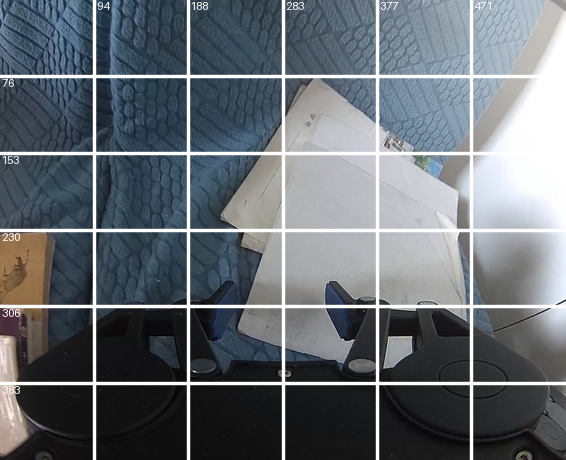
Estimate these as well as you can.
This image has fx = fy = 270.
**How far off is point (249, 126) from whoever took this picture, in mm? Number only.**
218

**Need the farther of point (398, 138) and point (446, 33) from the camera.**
point (398, 138)

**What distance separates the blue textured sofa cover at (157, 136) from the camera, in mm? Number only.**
190

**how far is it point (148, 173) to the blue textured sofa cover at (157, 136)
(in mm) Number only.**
30

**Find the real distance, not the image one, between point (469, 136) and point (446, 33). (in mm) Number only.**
232

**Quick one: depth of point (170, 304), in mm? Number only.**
151

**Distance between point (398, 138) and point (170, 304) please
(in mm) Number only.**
264

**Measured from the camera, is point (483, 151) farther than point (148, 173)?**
Yes.

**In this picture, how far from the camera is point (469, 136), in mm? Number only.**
333

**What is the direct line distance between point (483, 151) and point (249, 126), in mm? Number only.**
338

